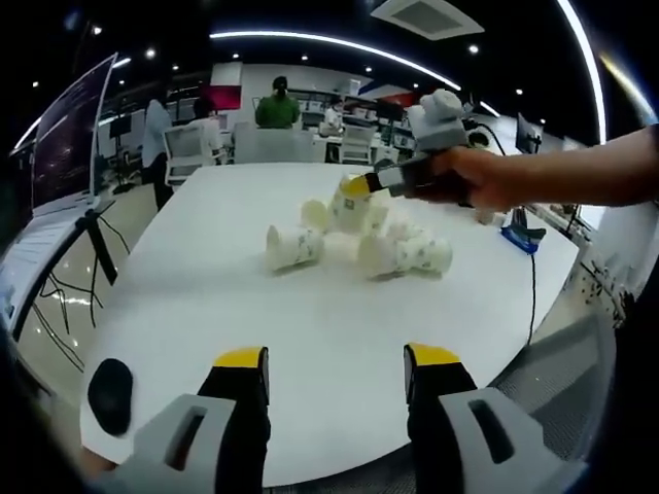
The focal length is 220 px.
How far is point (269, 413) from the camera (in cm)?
16.7
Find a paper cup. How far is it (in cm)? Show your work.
Position in the image: (299, 246)
Edges: (293, 264), (296, 228)
Apparent size = sqrt((296 - 293)^2 + (264 - 228)^2) = 36 px
True size: about 5.8 cm
Distance from the camera = focal length * true size / apparent size = 220 * 5.8 / 36 = 35.4 cm
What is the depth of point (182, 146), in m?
1.35
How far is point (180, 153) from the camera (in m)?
1.39
